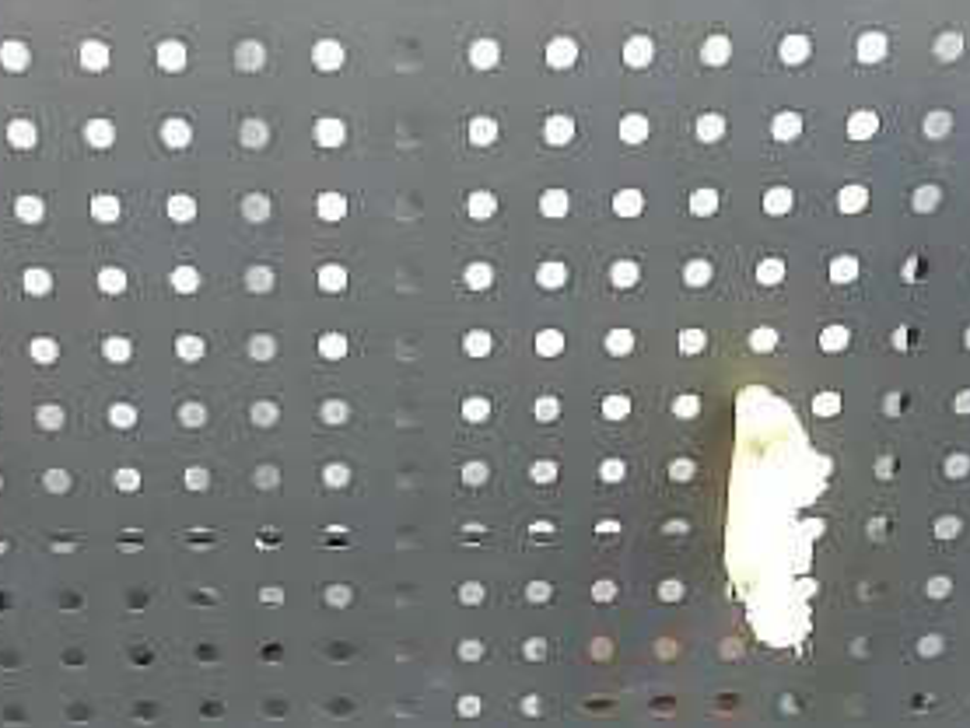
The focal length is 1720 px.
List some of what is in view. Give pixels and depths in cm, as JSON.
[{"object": "black perforated pegboard panel", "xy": [334, 208], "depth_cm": 36.6}]
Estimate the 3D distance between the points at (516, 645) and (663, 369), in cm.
7.7
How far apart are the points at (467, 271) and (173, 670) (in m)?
0.121
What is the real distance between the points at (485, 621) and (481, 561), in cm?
1.6
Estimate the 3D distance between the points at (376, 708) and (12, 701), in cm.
8.8
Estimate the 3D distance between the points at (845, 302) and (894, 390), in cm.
2.5
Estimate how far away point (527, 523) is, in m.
0.400
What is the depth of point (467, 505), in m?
0.398
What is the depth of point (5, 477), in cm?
38.9
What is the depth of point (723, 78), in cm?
35.4
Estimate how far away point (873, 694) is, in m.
0.420
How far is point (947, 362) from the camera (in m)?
0.385
